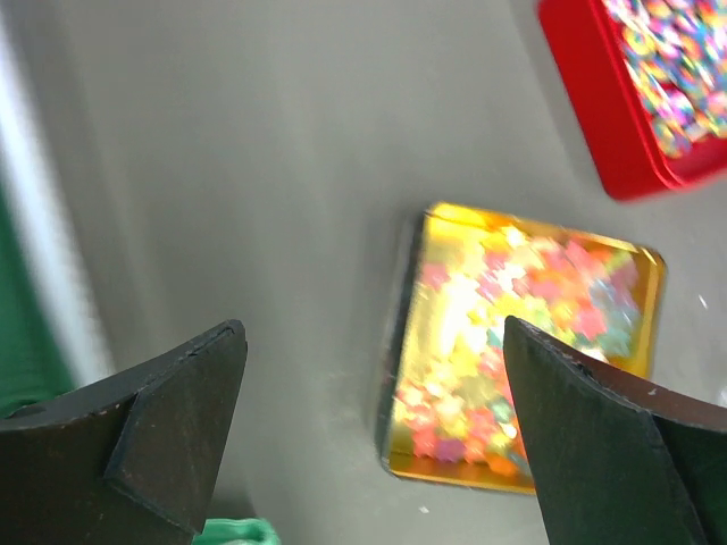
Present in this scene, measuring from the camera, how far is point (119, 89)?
0.297 meters

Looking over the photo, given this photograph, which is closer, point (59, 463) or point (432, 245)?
point (59, 463)

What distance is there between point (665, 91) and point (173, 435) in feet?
1.360

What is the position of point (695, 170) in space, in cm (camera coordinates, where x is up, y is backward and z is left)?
(7.5, -32.3, -24.0)

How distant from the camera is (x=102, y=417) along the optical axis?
7.3cm

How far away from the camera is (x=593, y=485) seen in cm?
8.7

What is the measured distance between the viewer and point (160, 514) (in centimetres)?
9.2

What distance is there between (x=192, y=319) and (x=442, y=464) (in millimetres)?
196

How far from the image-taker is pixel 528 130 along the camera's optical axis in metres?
0.341

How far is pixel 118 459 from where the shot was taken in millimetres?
77

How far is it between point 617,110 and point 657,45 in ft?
0.296

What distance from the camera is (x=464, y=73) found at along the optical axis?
0.335 m

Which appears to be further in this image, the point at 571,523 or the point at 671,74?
the point at 671,74

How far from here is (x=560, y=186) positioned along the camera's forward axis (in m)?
0.343

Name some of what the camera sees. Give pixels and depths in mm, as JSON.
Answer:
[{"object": "gold square tray", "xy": [534, 227], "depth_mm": 317}]

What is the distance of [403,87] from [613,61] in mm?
143

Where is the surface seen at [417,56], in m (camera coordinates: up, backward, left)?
(0.162, -0.330, -0.036)

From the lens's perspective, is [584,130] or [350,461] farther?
[584,130]
